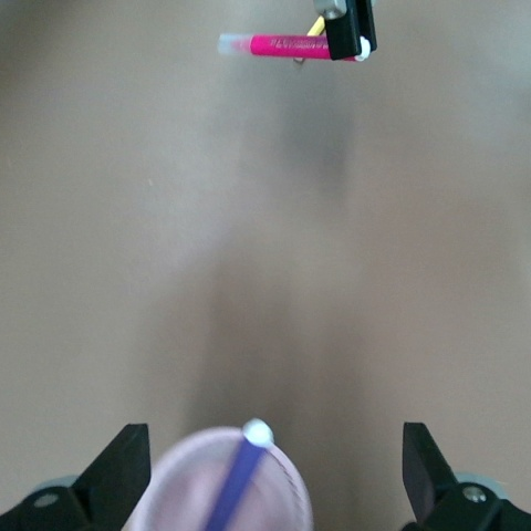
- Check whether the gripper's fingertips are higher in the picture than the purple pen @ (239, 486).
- yep
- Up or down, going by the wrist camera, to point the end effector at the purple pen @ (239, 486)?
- down
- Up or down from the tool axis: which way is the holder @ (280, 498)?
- down
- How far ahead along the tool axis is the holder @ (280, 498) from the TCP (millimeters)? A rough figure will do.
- approx. 86mm
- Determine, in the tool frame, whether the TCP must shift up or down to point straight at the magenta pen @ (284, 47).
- up
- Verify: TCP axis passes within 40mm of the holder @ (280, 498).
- nope
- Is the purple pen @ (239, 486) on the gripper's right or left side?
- left
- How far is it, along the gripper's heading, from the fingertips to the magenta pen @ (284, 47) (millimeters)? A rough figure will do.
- approx. 256mm
